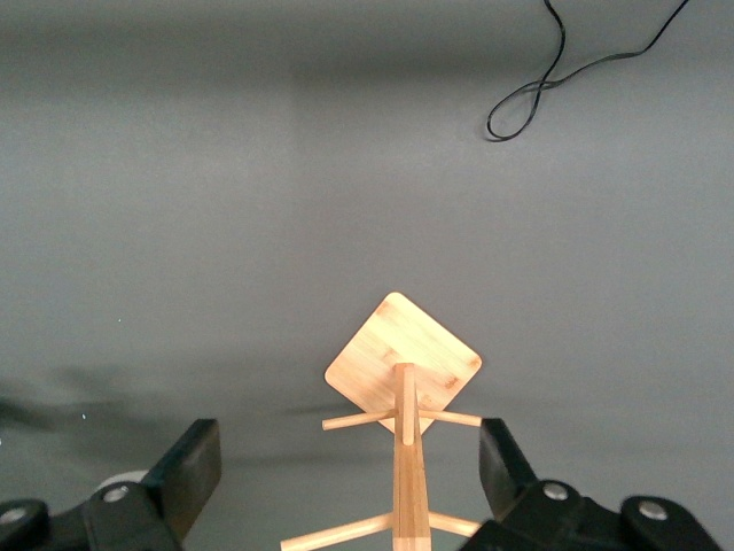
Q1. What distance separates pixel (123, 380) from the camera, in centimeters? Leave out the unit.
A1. 64.2

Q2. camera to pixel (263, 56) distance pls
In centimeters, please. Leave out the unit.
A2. 57.2

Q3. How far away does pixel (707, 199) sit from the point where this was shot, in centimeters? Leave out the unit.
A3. 57.0

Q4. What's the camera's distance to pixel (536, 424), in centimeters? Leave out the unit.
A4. 62.2

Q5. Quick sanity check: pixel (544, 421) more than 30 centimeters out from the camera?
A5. yep

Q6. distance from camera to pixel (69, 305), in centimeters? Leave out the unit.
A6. 63.0

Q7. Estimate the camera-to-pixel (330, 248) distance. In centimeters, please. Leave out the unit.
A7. 60.1

